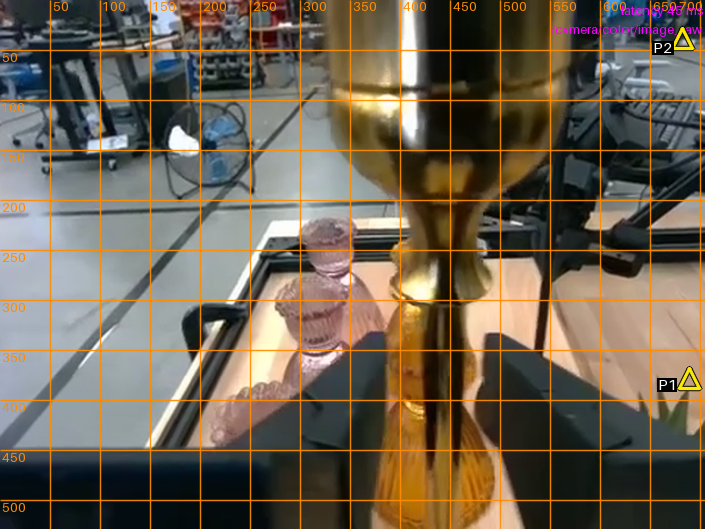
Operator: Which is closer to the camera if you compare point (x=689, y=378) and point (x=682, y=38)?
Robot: Point (x=689, y=378).
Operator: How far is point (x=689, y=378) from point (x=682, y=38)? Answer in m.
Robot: About 5.50 m.
